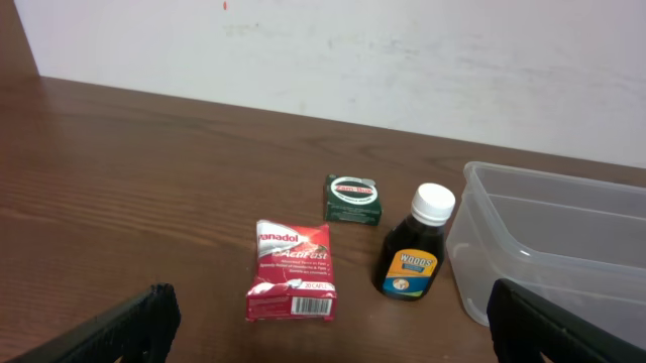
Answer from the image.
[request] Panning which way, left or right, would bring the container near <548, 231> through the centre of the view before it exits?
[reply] right
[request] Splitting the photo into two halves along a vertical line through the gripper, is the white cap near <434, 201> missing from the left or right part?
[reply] left
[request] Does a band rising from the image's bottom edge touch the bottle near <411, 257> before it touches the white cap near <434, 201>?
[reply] yes
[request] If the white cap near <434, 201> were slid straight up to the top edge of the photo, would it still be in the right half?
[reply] yes
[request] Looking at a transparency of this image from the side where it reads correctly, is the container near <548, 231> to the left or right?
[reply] right
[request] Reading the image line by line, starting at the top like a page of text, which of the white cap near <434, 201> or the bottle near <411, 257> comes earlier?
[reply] the white cap
